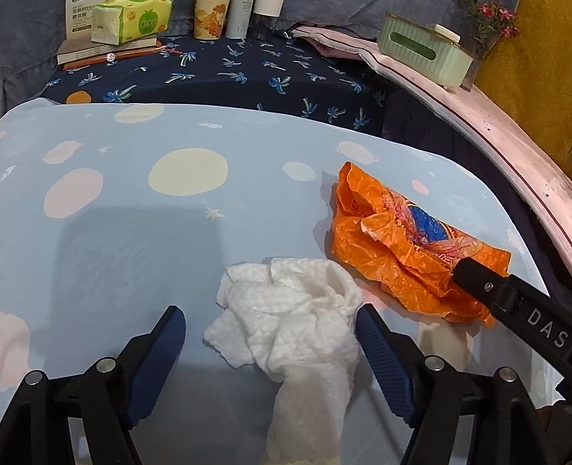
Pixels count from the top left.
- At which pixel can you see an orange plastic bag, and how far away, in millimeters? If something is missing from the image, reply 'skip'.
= (399, 247), 144 mm
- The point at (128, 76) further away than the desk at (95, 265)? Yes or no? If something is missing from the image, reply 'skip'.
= yes
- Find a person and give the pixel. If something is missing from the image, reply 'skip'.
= skip
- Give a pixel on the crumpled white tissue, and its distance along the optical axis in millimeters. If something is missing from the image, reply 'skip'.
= (295, 324), 107 mm
